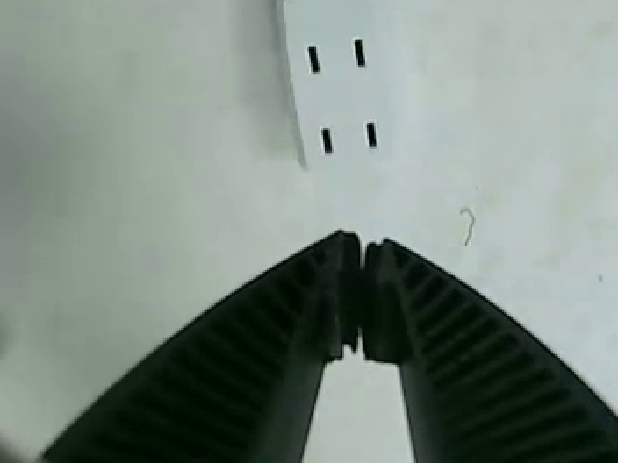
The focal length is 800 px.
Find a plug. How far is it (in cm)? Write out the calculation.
Location: (334, 34)
Opposite edges: (288, 67), (388, 51)
Size in the image = sqrt((388 - 288)^2 + (67 - 51)^2) = 101 px
True size: about 3.0 cm
Depth = focal length * true size / size in the image = 800 * 3.0 / 101 = 23.8 cm
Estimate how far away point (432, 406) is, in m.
0.092
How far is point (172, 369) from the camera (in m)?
0.097
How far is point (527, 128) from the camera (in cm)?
24.4
